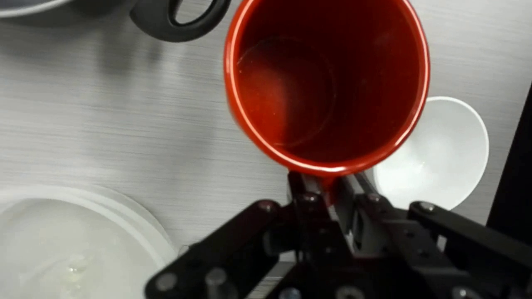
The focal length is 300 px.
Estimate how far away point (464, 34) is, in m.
0.36
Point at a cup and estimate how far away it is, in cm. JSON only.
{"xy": [326, 63], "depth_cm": 20.6}
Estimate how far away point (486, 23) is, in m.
0.36
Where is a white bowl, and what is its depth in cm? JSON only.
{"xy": [431, 172], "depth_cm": 35.8}
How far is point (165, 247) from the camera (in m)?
0.32
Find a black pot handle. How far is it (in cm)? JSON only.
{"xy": [154, 13], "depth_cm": 21.9}
